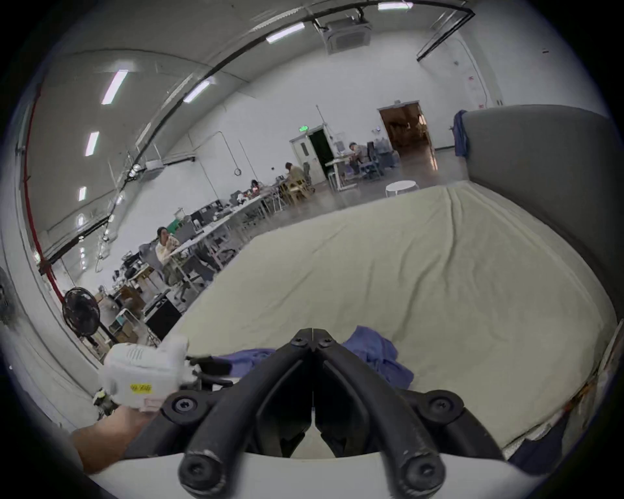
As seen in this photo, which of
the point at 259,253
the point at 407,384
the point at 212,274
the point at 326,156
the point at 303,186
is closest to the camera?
the point at 407,384

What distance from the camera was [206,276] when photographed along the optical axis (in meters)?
2.449

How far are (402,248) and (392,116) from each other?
7188 millimetres

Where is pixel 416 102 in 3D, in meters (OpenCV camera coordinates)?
(3.790, -5.346, 4.558)

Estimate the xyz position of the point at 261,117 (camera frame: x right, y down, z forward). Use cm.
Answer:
(-200.2, -523.8, 592.0)

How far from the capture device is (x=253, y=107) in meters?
5.704

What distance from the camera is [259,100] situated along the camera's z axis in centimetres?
553.4

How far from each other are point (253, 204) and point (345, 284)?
2521 mm

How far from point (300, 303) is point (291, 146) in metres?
7.134

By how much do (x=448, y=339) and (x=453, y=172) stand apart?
13.087ft

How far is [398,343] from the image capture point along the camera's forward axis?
1.256 ft

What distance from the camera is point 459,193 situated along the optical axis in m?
0.886

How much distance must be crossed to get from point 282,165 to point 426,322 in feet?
24.660

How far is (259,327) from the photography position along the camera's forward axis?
628mm

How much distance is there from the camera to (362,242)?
871mm

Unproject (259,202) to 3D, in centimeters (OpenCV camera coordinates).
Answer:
(-85.2, -76.0, 285.7)

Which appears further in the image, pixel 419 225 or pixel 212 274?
pixel 212 274

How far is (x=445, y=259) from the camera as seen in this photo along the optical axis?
534mm

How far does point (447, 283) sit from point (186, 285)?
319.1cm

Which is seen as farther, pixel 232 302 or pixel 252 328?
pixel 232 302

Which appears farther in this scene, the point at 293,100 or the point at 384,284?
the point at 293,100

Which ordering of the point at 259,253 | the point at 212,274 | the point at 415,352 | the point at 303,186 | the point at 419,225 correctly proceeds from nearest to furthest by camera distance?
the point at 415,352 → the point at 419,225 → the point at 259,253 → the point at 212,274 → the point at 303,186

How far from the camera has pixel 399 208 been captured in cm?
104.6
